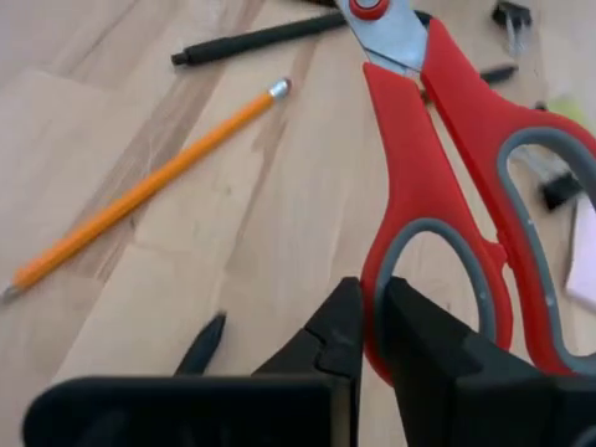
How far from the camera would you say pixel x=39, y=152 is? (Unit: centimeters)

20.5 cm.

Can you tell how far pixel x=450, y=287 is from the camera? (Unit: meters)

0.209 m.

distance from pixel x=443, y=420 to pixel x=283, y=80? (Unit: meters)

0.229 m.

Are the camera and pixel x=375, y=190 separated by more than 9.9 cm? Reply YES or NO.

YES.

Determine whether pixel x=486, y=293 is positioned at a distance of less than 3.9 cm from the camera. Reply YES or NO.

NO.

